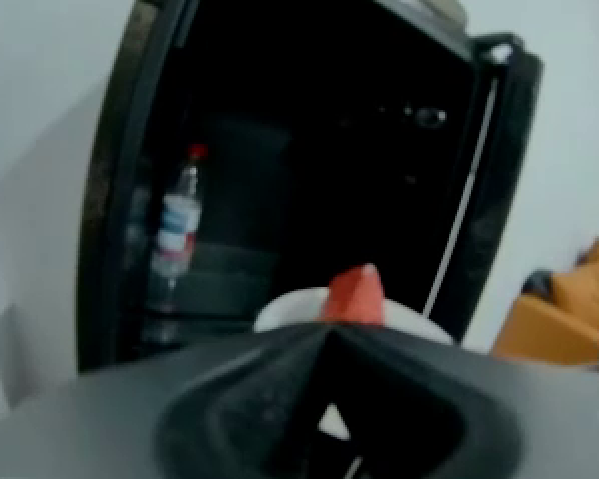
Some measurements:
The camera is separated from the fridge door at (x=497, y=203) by 30.1 cm.
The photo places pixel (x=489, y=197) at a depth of 30.1 cm.
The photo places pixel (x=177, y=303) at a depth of 57.1 cm.
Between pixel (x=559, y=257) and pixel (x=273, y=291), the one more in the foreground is pixel (x=273, y=291).
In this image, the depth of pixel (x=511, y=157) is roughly 28.4 cm.
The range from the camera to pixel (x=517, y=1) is 62.7 cm.
